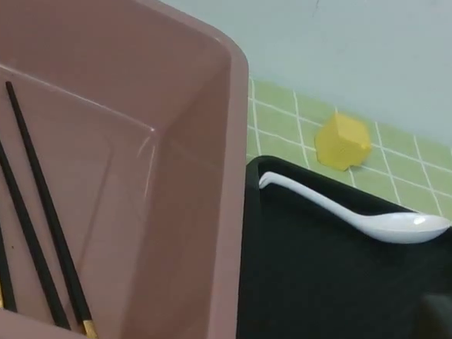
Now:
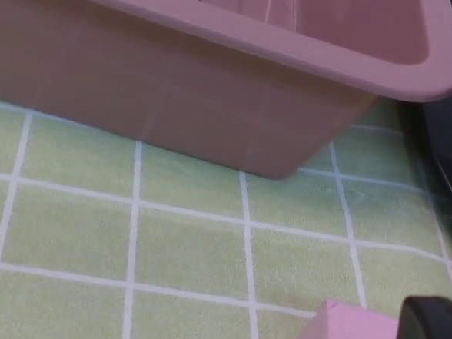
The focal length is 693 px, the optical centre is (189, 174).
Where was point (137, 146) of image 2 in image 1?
out of view
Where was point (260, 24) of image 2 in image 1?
[61, 331]
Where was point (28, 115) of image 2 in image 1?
out of view
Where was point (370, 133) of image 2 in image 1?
out of view
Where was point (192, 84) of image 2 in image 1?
out of view
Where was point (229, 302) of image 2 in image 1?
out of view
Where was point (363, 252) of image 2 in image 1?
out of view
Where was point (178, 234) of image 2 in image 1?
out of view
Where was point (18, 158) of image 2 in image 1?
out of view
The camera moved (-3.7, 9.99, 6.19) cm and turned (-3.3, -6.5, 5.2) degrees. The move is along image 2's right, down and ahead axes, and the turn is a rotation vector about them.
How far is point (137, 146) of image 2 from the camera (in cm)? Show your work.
Match in image 1: out of view, so can't triangulate
Estimated depth ≈ 29.8 cm
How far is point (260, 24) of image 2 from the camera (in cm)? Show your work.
Match in image 1: (61, 331)
Lens distortion: small
Without the rotation = (61, 331) rotated by (3.3, 6.5, -5.2) degrees = (154, 295)
Shift in y = 295 - 24 = 271 px
Pixels from centre = 295 - 174 = 121 px
Depth = (focal length · move down - pixels from centre · move ahead) / shift = (693 · 9.99 - 121 · 6.19) / 271 = (6923.07 - 748.99) / 271 = 6174.08 / 271 = 22.8 cm
